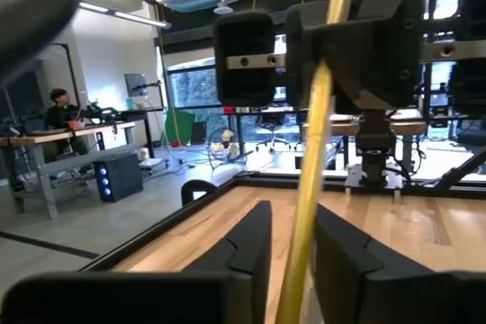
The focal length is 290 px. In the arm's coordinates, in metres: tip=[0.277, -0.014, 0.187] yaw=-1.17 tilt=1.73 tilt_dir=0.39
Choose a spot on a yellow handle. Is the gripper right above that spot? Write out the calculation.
Yellow handle: at (309, 153)
Spot straight below the gripper: below the picture
Gap right in the picture ≈ 0.007 m
Gap up in the picture ≈ -0.007 m (measured parallel to the ground, though from here the point appears above the landing spot)
Picture right, in the arm's axes = (cos(yaw), sin(yaw)) = (cos(-1.17), sin(-1.17)) = (0.390, -0.921)
Picture up, in the arm's axes = (-sin(yaw), cos(yaw)) = (0.921, 0.390)
Move = gap right × picture right + gap up × picture up = 0.007 × (0.390, -0.921) + (-0.007) × (0.921, 0.390) = (-0.004, -0.009) m
New position = tip + move = (0.277, -0.014) + (-0.004, -0.009) = (0.273, -0.023) m
Length of the move = √((-0.004)² + (-0.009)²) = 0.010 m
Lined up (within 0.02 m)? 0.010 < 0.02, so yes
